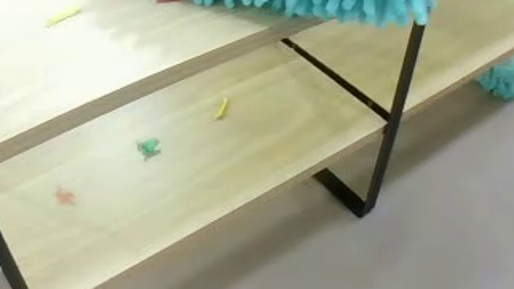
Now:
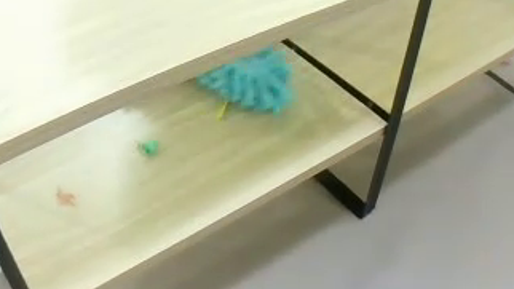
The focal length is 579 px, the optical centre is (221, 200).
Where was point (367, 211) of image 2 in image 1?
[367, 210]
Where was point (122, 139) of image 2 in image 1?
[122, 138]
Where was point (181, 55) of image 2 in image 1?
[181, 53]
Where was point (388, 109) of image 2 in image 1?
[388, 108]
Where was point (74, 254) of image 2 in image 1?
[73, 254]
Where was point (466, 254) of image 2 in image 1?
[466, 254]
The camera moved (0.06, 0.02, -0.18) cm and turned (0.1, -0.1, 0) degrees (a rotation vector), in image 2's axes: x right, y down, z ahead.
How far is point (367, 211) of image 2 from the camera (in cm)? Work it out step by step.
Match in image 1: (367, 210)
Lens distortion: small
Without the rotation = (367, 210) rotated by (-0.1, 0.1, 0) degrees = (368, 211)
Shift in x = 368 − 367 = 1 px, too small to triangulate
Estimated depth ≈ 70.4 cm
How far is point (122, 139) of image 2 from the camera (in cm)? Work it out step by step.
Match in image 1: (122, 138)
Lens distortion: small
Without the rotation = (122, 138) rotated by (-0.1, 0.1, 0) degrees = (123, 139)
Shift in x = 123 − 122 = 1 px, too small to triangulate
Estimated depth ≈ 57.8 cm
